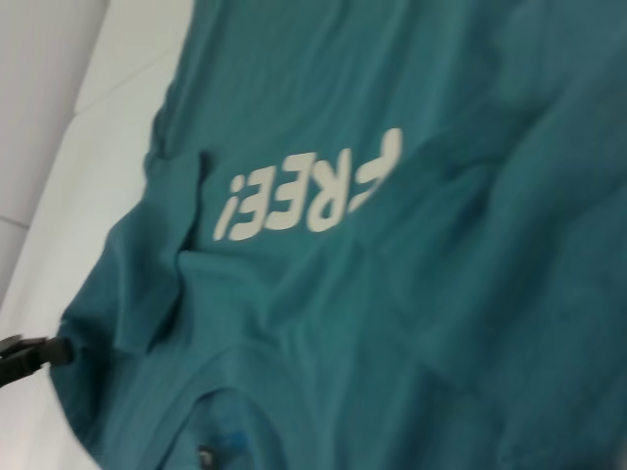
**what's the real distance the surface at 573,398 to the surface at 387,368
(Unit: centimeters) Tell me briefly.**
8.7 centimeters or so.

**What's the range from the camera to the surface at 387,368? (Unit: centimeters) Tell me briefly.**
About 27.6 centimeters.

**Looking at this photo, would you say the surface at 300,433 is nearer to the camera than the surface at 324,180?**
Yes.

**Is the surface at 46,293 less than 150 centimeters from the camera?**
Yes.

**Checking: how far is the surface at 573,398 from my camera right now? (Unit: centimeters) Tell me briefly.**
Somewhere near 21.2 centimeters.

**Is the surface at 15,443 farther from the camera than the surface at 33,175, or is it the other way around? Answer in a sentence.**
The surface at 33,175 is the more distant one.

